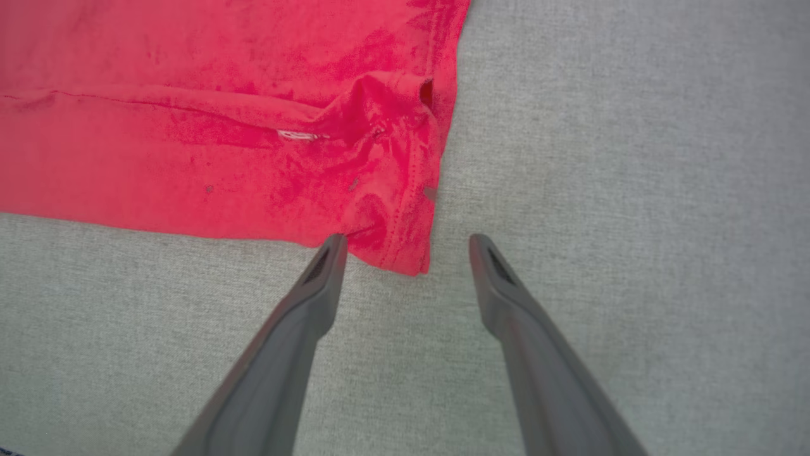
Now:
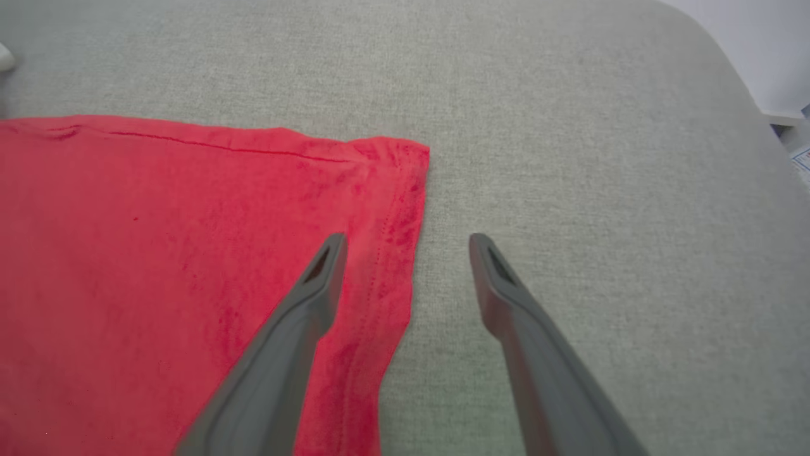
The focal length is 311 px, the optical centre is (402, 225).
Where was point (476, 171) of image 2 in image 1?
[597, 84]
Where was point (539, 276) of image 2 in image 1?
[650, 194]
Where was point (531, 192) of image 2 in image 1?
[651, 110]
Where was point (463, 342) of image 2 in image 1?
[575, 250]
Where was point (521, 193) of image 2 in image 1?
[641, 110]
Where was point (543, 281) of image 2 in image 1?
[653, 199]
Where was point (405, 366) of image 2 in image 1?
[523, 267]
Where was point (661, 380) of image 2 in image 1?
[742, 292]
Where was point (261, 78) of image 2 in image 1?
out of view
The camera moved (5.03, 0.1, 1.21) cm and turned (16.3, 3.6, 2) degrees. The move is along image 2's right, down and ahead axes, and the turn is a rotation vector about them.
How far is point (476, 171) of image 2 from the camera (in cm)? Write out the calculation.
Same point in image 1: (597, 84)
Lens distortion: small
Corrected for the turn = (597, 84) rotated by (-16.3, -3.6, -2) degrees = (554, 178)
Disparity in x = 554 − 476 = 78 px
Pixels from centre = 554 − 402 = 152 px
Depth = (focal length × move right − pixels from centre × move ahead) / disparity = (311 × 5.03 − 152 × 1.21) / 78 = (1564.33 − 183.92) / 78 = 1380.41 / 78 = 17.7 cm
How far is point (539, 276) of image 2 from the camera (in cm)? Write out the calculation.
Same point in image 1: (650, 194)
Lens distortion: small
Corrected for the turn = (650, 194) rotated by (-16.3, -3.6, -2) degrees = (622, 275)
Disparity in x = 622 − 539 = 83 px
Pixels from centre = 622 − 402 = 220 px
Depth = (focal length × move right − pixels from centre × move ahead) / disparity = (311 × 5.03 − 220 × 1.21) / 83 = (1564.33 − 266.2) / 83 = 1298.13 / 83 = 15.6 cm
